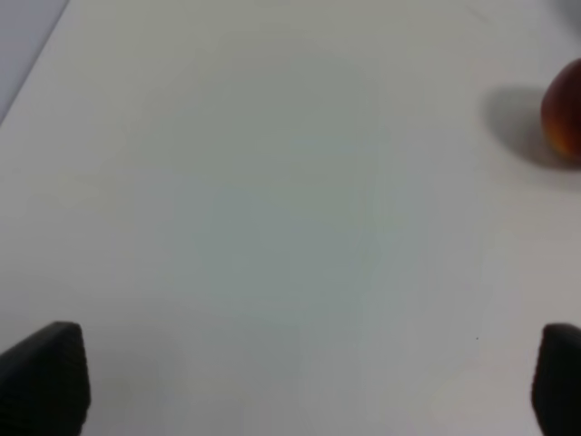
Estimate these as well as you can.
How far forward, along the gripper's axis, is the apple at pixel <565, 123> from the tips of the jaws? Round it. About 11 inches.
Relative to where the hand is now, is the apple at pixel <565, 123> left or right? Right.
